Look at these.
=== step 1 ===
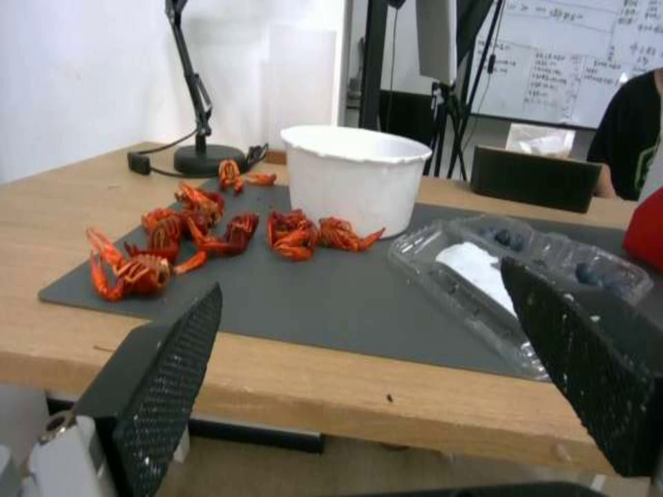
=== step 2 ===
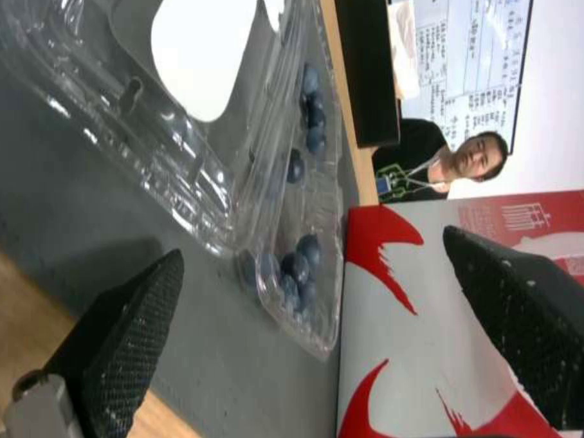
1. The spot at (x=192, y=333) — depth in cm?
13.5
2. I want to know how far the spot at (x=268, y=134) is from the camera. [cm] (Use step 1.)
80.2
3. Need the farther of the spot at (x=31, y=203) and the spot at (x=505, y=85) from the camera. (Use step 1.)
spot at (x=505, y=85)
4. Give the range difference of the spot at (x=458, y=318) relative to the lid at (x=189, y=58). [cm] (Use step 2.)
20.8
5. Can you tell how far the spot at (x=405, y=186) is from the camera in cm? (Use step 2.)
197.3
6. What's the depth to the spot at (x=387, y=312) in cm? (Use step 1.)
33.0
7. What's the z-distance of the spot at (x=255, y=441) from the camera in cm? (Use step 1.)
117.6
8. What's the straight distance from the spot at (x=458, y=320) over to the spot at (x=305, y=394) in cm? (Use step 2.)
16.7
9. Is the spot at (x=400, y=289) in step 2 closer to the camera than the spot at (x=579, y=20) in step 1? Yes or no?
yes
